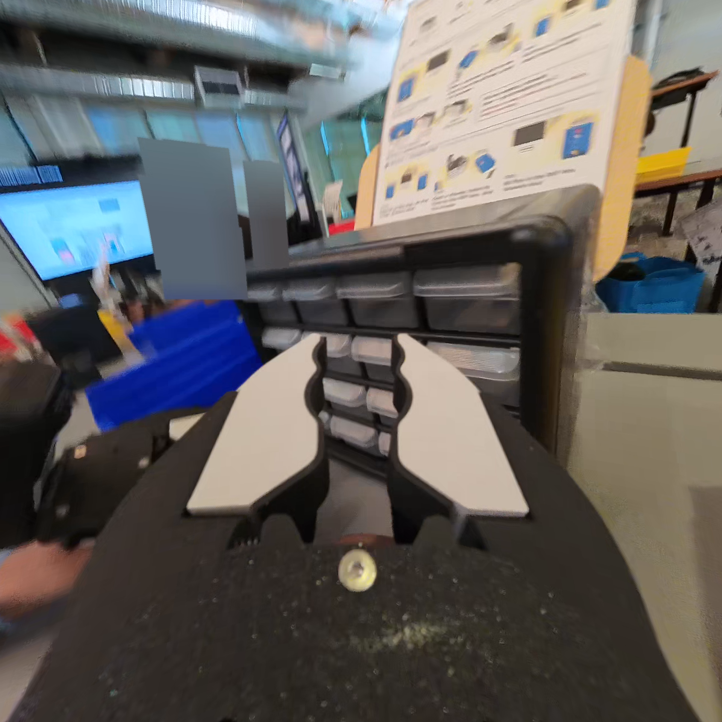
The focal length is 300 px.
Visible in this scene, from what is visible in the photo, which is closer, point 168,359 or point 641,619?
point 641,619

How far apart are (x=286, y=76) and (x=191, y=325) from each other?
6.069m

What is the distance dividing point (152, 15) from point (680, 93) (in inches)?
174.51

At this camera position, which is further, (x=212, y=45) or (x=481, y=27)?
(x=212, y=45)

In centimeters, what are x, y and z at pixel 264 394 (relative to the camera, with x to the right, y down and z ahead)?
(-2.9, 1.0, 9.1)

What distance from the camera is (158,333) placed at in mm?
863

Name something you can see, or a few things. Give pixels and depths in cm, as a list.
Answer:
- blue bag (656, 285): 146.9 cm
- board (500, 109): 35.7 cm
- lit screen (70, 226): 287.7 cm

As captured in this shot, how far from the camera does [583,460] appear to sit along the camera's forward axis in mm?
262

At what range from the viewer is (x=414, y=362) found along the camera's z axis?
0.107 m

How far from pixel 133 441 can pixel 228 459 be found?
0.191 metres

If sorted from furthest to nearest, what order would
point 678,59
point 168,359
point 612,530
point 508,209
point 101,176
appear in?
point 678,59, point 101,176, point 168,359, point 612,530, point 508,209

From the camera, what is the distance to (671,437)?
0.859 feet

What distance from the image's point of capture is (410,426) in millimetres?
82

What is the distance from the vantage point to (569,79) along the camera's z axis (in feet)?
1.042

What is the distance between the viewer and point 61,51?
3.299m

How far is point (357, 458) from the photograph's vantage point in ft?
0.995

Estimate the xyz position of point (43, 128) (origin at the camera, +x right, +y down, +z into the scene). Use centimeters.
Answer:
(-366.4, -268.4, 349.5)

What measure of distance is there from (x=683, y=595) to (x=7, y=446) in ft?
1.164
